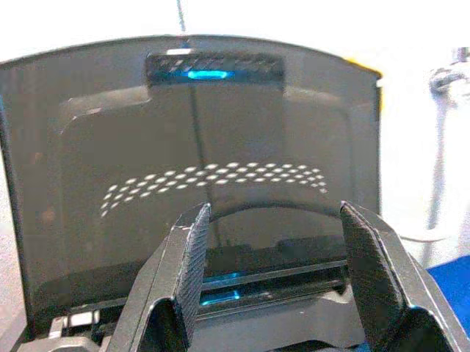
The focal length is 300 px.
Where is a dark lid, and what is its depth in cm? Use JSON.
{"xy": [113, 150], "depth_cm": 31.3}
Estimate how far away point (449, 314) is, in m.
0.064
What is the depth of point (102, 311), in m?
0.319
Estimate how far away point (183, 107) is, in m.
0.322
